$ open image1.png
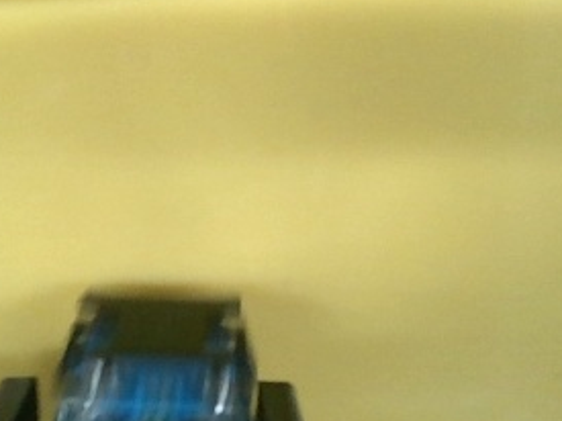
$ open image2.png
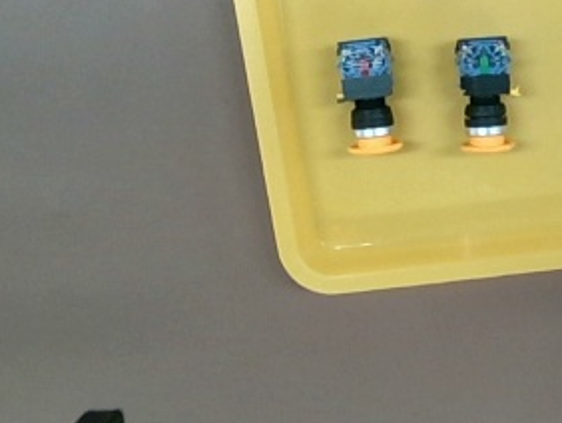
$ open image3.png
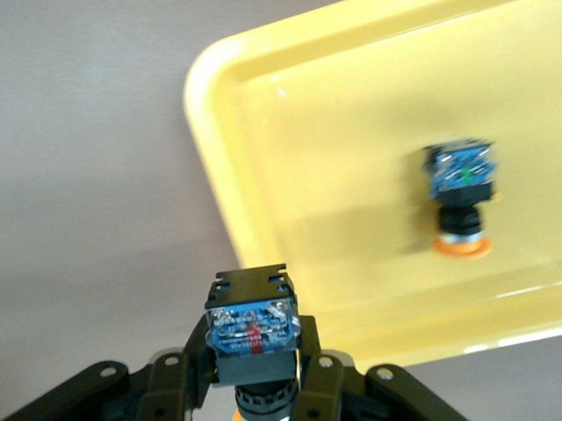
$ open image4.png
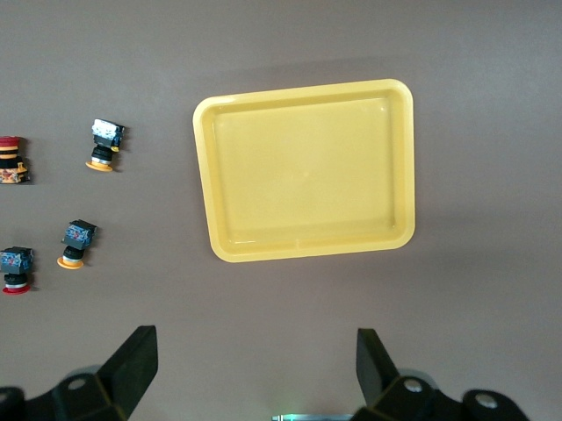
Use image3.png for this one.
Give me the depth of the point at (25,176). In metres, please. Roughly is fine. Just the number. 0.25
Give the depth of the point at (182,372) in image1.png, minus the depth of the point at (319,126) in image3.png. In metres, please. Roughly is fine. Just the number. -0.09
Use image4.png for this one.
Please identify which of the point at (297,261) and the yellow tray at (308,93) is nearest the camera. yellow tray at (308,93)
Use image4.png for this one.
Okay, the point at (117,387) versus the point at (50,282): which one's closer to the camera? point at (117,387)
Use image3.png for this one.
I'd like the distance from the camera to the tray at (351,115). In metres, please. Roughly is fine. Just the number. 0.23
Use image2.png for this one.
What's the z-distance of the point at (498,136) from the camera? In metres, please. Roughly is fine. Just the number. 0.50
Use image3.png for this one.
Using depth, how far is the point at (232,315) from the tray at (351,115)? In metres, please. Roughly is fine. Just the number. 0.16
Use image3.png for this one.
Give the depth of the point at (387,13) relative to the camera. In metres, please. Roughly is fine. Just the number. 0.18
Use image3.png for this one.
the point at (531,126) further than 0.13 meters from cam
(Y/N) Y
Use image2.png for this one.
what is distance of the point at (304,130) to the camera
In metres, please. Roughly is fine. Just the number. 0.56
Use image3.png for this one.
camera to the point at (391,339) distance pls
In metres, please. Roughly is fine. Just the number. 0.28
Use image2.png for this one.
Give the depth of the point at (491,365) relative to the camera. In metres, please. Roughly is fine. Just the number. 0.58
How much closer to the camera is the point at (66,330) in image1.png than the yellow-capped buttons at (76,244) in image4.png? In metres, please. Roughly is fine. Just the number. 0.39
